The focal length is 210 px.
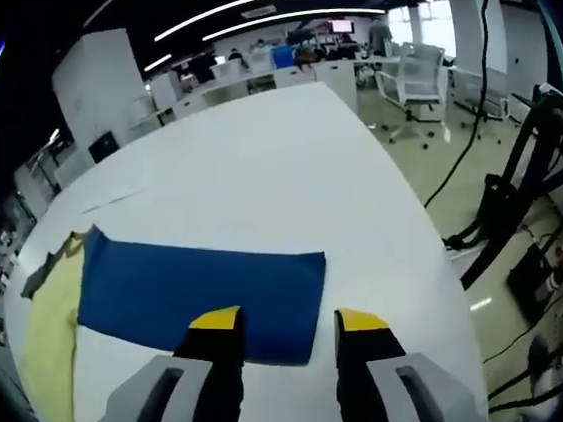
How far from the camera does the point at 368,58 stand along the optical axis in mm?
1699

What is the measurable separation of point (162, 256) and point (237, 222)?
0.096m

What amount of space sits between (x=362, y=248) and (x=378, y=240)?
0.016 m

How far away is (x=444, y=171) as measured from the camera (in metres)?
1.247

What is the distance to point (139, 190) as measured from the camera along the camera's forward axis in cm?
36.8

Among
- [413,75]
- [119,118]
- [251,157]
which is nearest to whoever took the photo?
[251,157]

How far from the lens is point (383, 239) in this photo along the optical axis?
16.1 cm

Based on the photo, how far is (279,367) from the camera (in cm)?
10.8

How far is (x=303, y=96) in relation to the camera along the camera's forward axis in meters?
0.574

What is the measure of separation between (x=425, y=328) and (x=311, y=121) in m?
0.391

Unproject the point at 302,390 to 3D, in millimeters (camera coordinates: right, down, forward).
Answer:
(11, 108, 93)

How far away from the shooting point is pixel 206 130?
20.97 inches

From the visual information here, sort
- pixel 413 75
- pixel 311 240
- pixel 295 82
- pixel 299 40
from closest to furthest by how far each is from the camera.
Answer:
1. pixel 311 240
2. pixel 413 75
3. pixel 295 82
4. pixel 299 40

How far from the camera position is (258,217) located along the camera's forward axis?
0.715ft

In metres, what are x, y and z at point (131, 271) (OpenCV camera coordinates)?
(-0.180, 0.070, 0.200)

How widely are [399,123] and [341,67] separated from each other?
0.891 m

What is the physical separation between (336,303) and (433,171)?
1.634 meters

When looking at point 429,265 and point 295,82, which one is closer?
point 429,265

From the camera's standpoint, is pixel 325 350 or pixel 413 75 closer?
pixel 325 350

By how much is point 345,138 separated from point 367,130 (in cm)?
5.1

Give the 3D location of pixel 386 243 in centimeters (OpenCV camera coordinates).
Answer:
(8.6, 2.6, 15.7)

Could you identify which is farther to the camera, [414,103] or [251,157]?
[414,103]

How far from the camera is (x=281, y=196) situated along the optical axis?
234 millimetres
